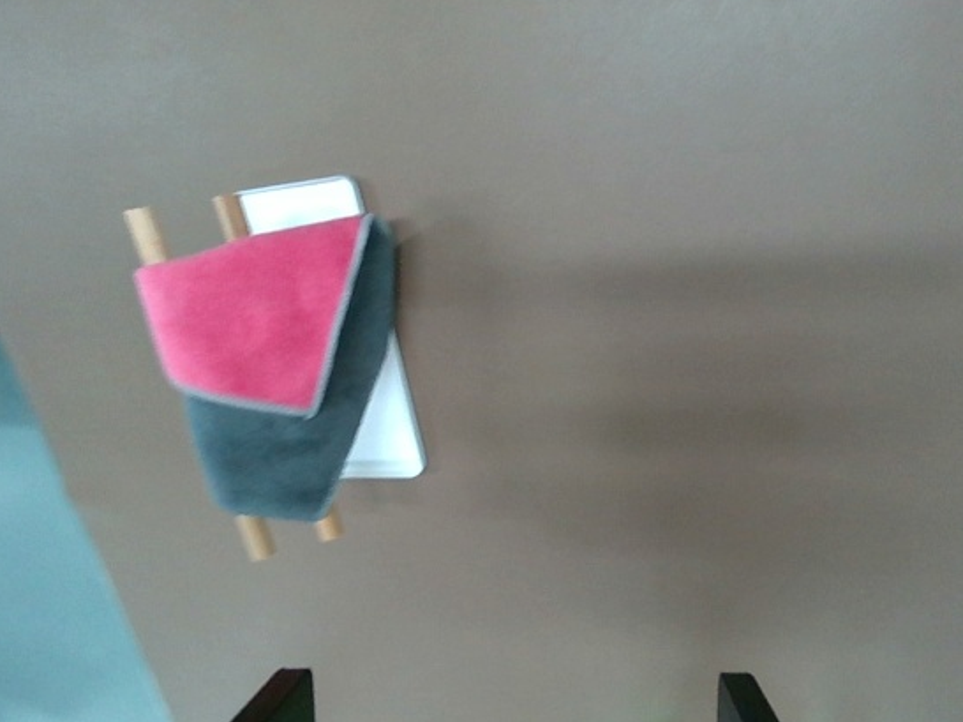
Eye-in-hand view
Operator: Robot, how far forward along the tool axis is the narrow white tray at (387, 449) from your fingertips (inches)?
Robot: 16.4
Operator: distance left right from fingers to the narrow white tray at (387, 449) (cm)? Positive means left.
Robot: 13.9
